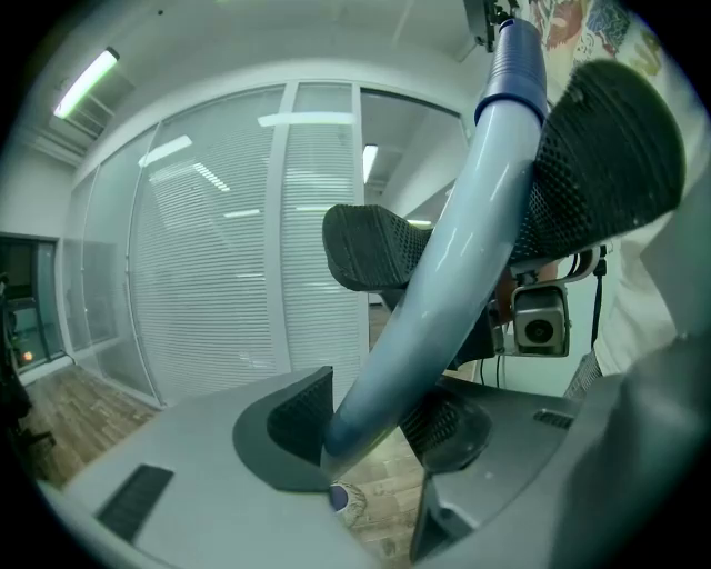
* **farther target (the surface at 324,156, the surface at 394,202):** The surface at 394,202.
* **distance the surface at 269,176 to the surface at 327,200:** 0.36 m.
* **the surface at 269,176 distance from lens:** 0.77 m.
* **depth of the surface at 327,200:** 0.85 m.
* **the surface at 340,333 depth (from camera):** 0.91 m.
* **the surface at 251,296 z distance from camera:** 0.80 m.
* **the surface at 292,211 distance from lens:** 0.82 m.
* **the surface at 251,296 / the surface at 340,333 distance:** 0.52 m.
